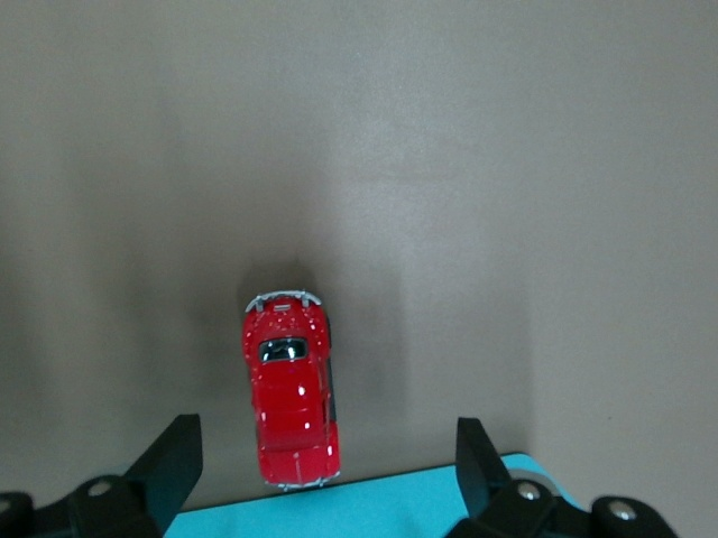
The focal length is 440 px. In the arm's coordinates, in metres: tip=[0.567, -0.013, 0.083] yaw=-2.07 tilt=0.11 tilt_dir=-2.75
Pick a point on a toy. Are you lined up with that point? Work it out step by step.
Toy: at (285, 331)
Spot straight below the gripper: (329, 361)
Offset right in the picture: about -0.022 m
Offset up in the picture: about 0.019 m
Picture right, in the arm's axes = (cos(yaw), sin(yaw)) = (cos(-2.07), sin(-2.07)) = (-0.479, -0.878)
Picture up, in the arm's axes = (-sin(yaw), cos(yaw)) = (0.878, -0.479)
Move = offset right * picture right + offset up * picture up = -0.022 * (-0.479, -0.878) + 0.019 * (0.878, -0.479) = (0.027, 0.010) m
Target = tip + move = (0.567, -0.013) + (0.027, 0.010) = (0.594, -0.003) m
Length of the move = sqrt(0.027^2 + 0.010^2) = 0.029 m
Lined up (within 0.02 m)? 0.029 >= 0.02, so no
